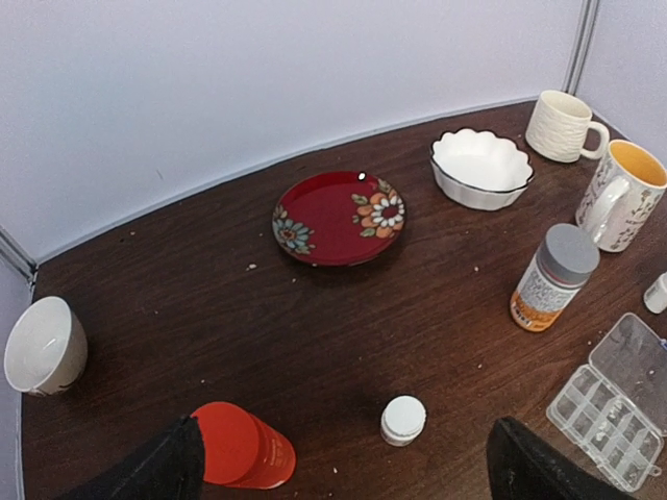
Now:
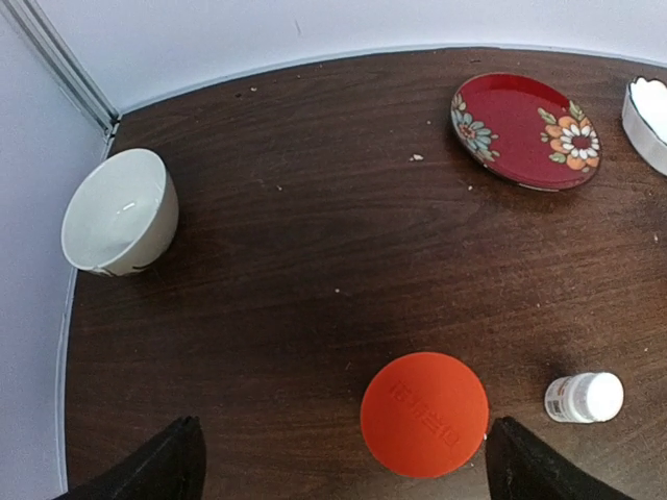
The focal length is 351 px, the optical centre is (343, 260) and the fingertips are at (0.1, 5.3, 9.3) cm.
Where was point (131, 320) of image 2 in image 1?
[66, 429]
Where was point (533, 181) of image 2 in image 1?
[344, 260]
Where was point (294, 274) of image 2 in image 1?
[172, 374]
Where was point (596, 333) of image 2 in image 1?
[421, 367]
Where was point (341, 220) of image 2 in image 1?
[200, 328]
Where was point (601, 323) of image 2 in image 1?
[425, 357]
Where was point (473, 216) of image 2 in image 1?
[297, 302]
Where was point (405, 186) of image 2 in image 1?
[244, 292]
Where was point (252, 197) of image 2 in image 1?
[138, 322]
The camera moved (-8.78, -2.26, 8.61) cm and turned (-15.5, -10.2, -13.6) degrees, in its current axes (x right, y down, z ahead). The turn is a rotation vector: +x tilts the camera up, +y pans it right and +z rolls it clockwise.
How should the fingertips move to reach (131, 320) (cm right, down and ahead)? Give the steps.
In image 1: (66, 429)
Lens distortion: too large to triangulate
Depth ≈ 27.2 cm
Right of the camera ≈ -18.9 cm
Down from the camera ≈ 5.3 cm
From the fingertips = (right, down, depth) - fingertips = (-18.9, 5.3, 27.2) - (0.1, 5.3, 9.3) = (-19.0, 0.0, 17.9) cm
Between the fingers? no
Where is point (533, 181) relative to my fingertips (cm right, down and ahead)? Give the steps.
In image 1: (344, 260)
Lens distortion: too large to triangulate
Depth ≈ 26.3 cm
Right of the camera ≈ 16.1 cm
Down from the camera ≈ -6.7 cm
From the fingertips = (right, down, depth) - fingertips = (16.1, -6.7, 26.3) - (0.1, 5.3, 9.3) = (16.0, -12.0, 17.0) cm
Between the fingers? no
